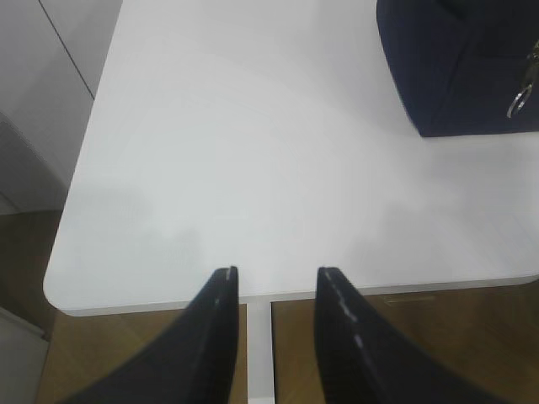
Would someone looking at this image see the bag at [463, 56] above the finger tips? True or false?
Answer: true
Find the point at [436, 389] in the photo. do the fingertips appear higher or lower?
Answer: higher
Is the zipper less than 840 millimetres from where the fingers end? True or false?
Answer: true
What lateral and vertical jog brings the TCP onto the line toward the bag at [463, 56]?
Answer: 150 millimetres right / 51 millimetres up
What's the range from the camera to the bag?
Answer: approximately 332 millimetres
